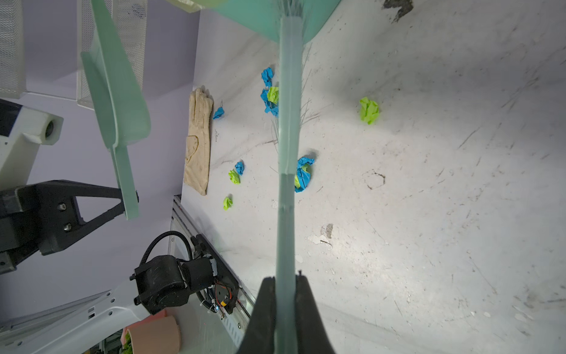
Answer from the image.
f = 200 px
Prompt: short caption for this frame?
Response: Robot arms over a littered table

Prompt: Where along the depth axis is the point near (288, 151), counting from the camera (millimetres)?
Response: Approximately 94 millimeters.

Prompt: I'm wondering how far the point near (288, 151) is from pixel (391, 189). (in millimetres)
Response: Approximately 165 millimeters.

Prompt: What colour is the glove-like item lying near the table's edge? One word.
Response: beige

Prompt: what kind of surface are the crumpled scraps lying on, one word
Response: table

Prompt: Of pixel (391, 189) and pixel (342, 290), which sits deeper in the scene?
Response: Pixel (342, 290).

